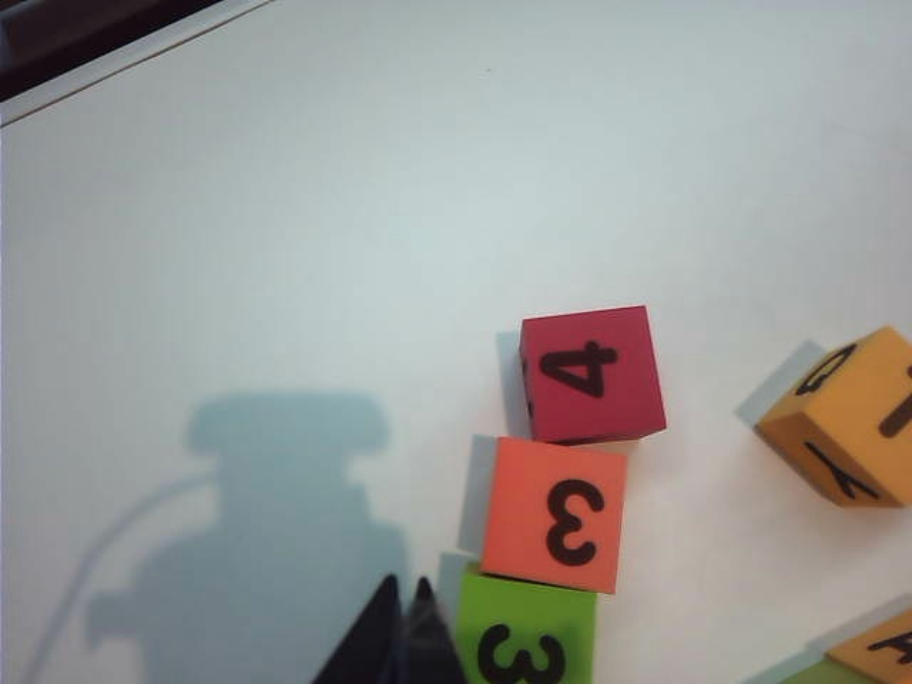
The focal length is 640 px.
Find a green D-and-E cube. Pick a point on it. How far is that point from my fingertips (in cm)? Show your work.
Where the fingertips would meet: at (404, 603), depth ≈ 9.5 cm
Green D-and-E cube: at (520, 630), depth ≈ 23.5 cm
Forward = object depth − fingertip depth = 23.5 − 9.5 = 14.0 cm
Right of the fingertips ≈ 2.8 cm
Down from the fingertips ≈ 6.6 cm
Distance = √(forward² + right² + down²) = √(14.0² + 2.8² + 6.6²) = 15.7 cm
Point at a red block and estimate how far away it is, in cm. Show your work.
Pixel: (590, 376)
Edge pixels: (525, 385), (655, 369)
Span in the image = √((655 − 525)² + (385 − 369)²) = 131 px
Physical span ≈ 5.1 cm
Depth = focal length × physical span ÷ span in the image = 640 × 5.1 ÷ 131 = 24.9 cm
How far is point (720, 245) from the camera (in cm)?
31.8
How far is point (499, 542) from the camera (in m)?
0.243
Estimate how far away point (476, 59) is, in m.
0.349
